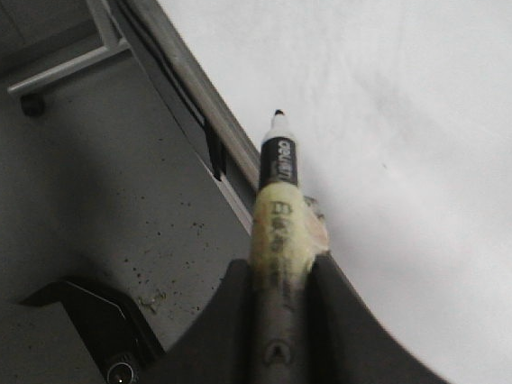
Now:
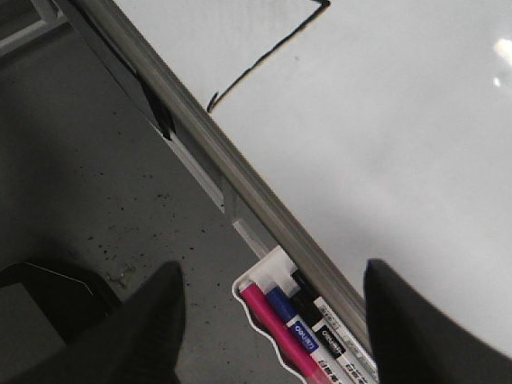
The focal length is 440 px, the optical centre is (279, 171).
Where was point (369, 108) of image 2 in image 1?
[453, 224]
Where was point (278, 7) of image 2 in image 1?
[372, 120]
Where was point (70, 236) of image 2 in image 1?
[107, 256]
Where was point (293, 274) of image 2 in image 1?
hidden
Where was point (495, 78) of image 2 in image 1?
out of view
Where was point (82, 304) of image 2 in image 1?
[114, 326]
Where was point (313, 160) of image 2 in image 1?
[391, 259]
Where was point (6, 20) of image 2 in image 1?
[70, 44]
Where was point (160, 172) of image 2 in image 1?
[198, 201]
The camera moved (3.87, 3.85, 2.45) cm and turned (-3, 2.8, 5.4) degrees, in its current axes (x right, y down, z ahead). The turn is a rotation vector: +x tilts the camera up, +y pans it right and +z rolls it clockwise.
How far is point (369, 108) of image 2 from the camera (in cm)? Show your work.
In image 1: (453, 224)
Lens distortion: small
With the camera's turn undone = (453, 224) rotated by (3, -2.8, -5.4) degrees = (431, 185)
Shift in y = 185 - 108 = 77 px
Pixels from centre = 185 - 171 = 14 px
Depth = (focal length · move down - pixels from centre · move ahead) / shift = (440 · 3.85 - 14 · 2.45) / 77 = (1694 - 34.3) / 77 = 1659.7 / 77 = 21.6 cm
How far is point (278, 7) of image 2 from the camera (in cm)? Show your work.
In image 1: (372, 120)
Lens distortion: small
With the camera's turn undone = (372, 120) rotated by (3, -2.8, -5.4) degrees = (344, 90)
Shift in y = 90 - 7 = 83 px
Pixels from centre = 90 - 171 = -81 px
Depth = (focal length · move down - pixels from centre · move ahead) / shift = (440 · 3.85 - (-81) · 2.45) / 83 = (1694 - (-198.45)) / 83 = 1892.45 / 83 = 22.8 cm
